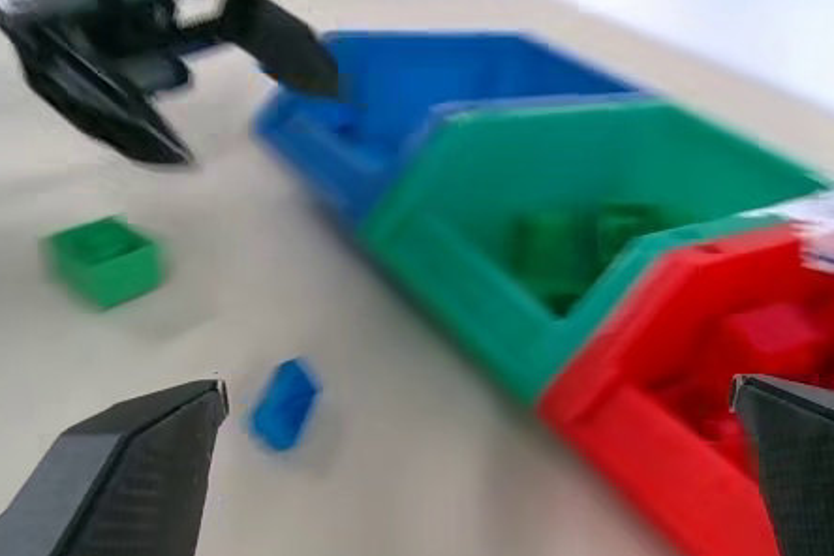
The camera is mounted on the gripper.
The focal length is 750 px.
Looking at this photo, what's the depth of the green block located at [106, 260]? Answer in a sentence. From the look of it, the green block located at [106, 260] is 286 mm from the camera.
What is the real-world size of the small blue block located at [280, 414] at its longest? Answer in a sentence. The physical length of the small blue block located at [280, 414] comes to roughly 30 mm.
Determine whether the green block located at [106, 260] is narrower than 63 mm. Yes.
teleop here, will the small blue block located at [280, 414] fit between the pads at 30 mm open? Yes.
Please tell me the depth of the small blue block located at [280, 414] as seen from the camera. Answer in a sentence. Seen from the camera, the small blue block located at [280, 414] lies at a depth of 238 mm.
